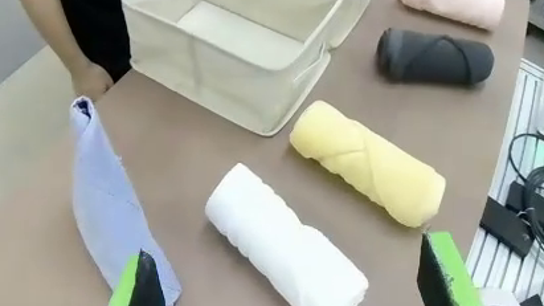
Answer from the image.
In this photo, the way the white roll at x=310, y=272 must go, left or right, to reach the blue towel at x=106, y=208 is left.
If the blue towel at x=106, y=208 were picked up and set down at the yellow roll at x=397, y=182, it would have traveled across the image to the right.
The way the blue towel at x=106, y=208 must go, vertically in the frame, to land at the white roll at x=310, y=272 is down.
Considering only the image's vertical axis, the way the white roll at x=310, y=272 lies from the yellow roll at x=397, y=182 is down.
